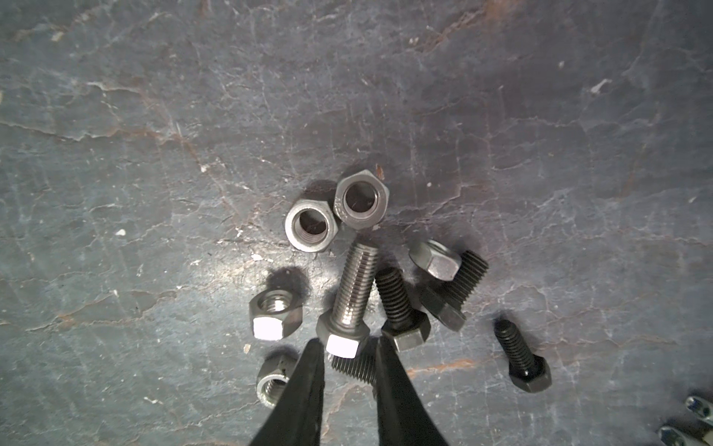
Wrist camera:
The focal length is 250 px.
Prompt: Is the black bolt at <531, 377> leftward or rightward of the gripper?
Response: right

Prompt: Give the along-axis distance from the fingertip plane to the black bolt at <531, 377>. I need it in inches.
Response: 0.7

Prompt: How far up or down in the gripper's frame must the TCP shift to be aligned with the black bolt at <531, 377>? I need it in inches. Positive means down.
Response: 1.6

